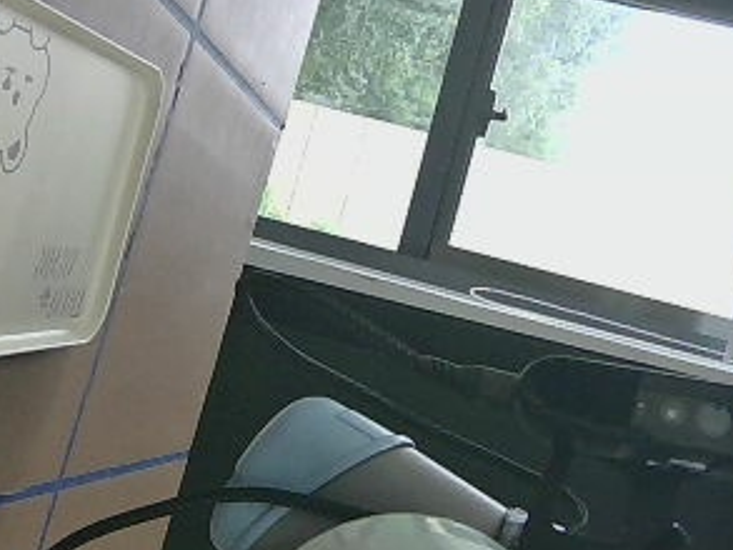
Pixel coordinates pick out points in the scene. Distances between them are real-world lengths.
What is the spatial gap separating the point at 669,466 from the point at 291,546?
14.5cm

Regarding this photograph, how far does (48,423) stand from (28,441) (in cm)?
3.2

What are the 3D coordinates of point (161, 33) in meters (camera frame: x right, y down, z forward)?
(-0.162, -0.191, 0.913)

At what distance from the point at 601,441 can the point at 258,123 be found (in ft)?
3.099

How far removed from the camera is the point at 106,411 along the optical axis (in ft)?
3.370

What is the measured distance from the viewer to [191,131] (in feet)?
3.455

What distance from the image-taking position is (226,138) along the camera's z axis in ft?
3.827

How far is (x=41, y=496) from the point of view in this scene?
36.75 inches

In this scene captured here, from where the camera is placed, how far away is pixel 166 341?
114.7cm

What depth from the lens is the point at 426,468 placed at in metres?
0.450

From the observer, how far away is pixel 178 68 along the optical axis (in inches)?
38.29

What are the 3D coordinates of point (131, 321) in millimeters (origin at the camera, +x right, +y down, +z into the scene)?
(-207, 41, 1029)

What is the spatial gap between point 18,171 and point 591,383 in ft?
1.583

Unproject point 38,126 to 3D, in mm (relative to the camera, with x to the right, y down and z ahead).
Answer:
(-211, -96, 747)

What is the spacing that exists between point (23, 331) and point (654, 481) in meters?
0.547

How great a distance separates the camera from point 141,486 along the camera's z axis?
1.193 meters

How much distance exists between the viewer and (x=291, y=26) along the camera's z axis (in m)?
1.300
